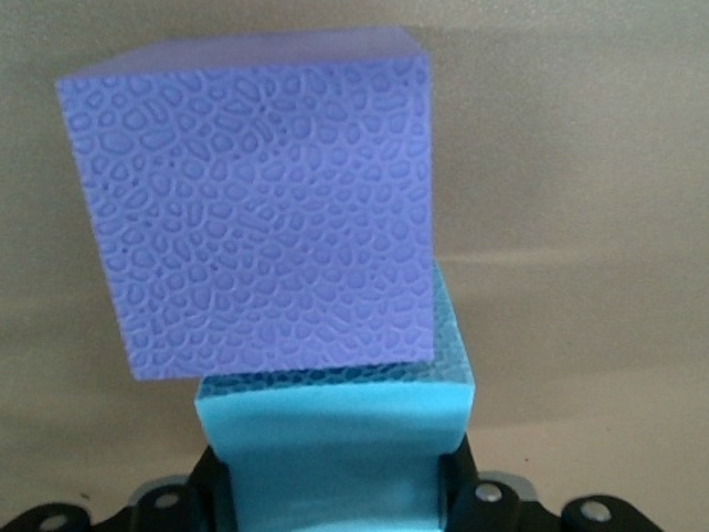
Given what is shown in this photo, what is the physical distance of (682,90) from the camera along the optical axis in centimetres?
15.3

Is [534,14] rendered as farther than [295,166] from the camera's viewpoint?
Yes

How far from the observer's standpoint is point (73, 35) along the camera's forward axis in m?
0.147

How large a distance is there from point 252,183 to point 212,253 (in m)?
0.016

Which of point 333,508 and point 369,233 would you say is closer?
point 369,233

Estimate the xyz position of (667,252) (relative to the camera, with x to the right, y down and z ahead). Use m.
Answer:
(0.096, -0.004, 0.176)

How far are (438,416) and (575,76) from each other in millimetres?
95

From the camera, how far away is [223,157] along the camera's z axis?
0.330 feet

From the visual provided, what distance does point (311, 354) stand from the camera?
0.118 meters

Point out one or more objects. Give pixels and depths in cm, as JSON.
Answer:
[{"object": "blue block", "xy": [334, 464], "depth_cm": 13.4}]

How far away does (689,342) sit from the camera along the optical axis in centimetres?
19.2

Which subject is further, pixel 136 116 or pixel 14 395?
pixel 14 395

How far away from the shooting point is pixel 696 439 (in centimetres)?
21.2

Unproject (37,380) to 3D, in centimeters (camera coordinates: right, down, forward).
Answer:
(-10.3, 3.7, 19.8)

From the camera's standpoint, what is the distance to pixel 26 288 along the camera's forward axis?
0.181m

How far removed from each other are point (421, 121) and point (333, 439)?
7.3 cm

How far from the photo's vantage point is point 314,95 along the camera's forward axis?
9.5 centimetres

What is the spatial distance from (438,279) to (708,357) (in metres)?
0.104
